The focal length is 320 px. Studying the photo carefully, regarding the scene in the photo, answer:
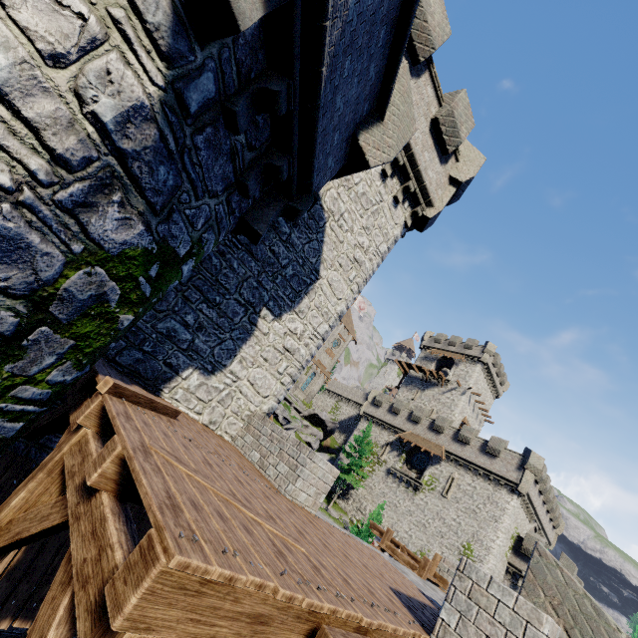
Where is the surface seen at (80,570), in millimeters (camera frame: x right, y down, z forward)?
(-1617, 1704, 2160)

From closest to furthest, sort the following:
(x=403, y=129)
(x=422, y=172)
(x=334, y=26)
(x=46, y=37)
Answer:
(x=46, y=37), (x=334, y=26), (x=403, y=129), (x=422, y=172)

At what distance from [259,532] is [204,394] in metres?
4.98

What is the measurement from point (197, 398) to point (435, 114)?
11803mm

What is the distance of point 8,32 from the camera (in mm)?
2100

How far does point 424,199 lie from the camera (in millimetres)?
11516

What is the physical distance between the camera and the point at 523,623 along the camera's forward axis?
138 inches

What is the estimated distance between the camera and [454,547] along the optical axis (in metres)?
29.6

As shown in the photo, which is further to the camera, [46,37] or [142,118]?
[142,118]

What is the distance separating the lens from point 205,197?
4.22 meters

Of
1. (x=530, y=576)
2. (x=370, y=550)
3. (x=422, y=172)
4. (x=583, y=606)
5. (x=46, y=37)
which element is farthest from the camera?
(x=422, y=172)

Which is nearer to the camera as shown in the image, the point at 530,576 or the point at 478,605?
the point at 478,605

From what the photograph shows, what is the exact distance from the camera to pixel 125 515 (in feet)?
8.33

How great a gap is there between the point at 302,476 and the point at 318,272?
17.4ft

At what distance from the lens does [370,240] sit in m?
10.4

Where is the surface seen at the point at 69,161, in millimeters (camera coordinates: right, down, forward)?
(-2020, -1270, 2580)

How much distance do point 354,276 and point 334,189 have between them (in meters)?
2.64

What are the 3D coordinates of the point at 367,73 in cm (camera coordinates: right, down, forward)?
(76, -385, 500)

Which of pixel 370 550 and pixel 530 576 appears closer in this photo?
pixel 530 576

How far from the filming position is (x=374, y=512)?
1093 inches

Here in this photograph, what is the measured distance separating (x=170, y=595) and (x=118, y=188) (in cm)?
327

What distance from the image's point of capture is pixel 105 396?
369 centimetres

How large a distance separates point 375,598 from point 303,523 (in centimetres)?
146
